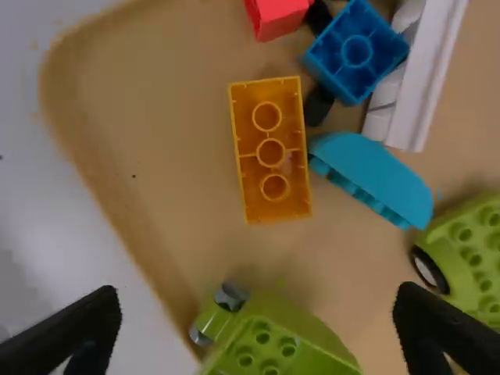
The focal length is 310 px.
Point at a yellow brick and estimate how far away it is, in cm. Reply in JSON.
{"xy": [289, 153], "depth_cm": 14.8}
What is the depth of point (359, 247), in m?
0.18
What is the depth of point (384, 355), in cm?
19.7
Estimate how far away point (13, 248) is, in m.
0.17
